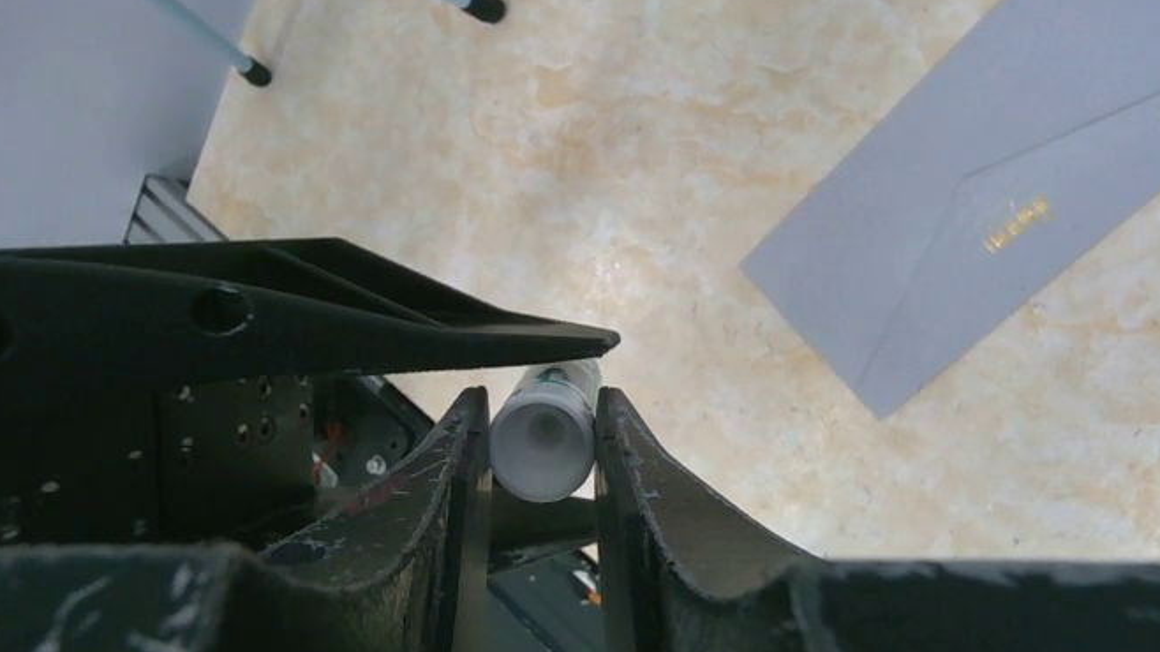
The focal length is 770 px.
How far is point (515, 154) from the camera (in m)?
0.509
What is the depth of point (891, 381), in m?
0.386
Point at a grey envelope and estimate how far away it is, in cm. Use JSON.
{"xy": [1093, 83], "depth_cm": 34.3}
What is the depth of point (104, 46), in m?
0.640
